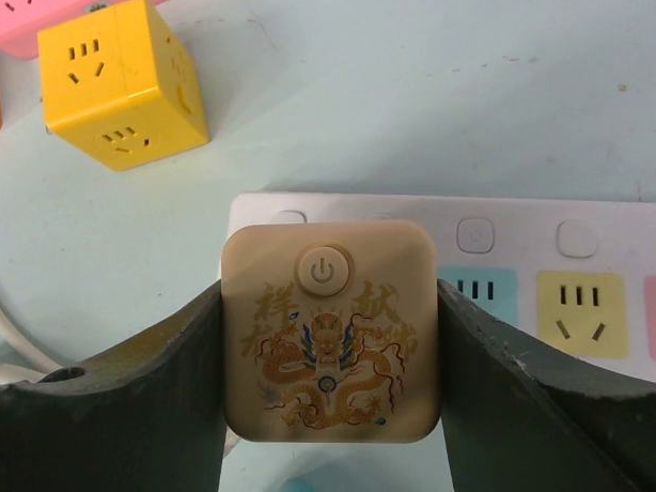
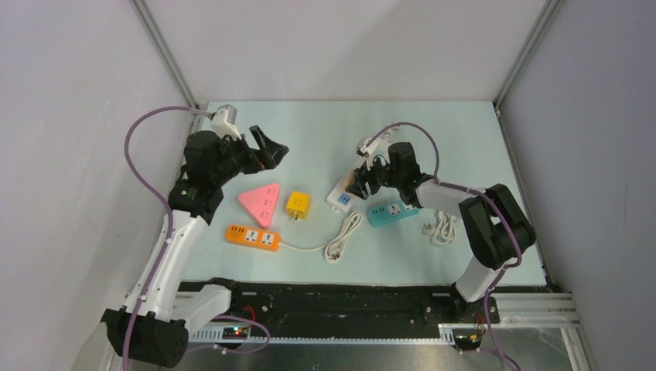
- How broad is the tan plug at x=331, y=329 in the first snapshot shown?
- Around 0.053 meters.
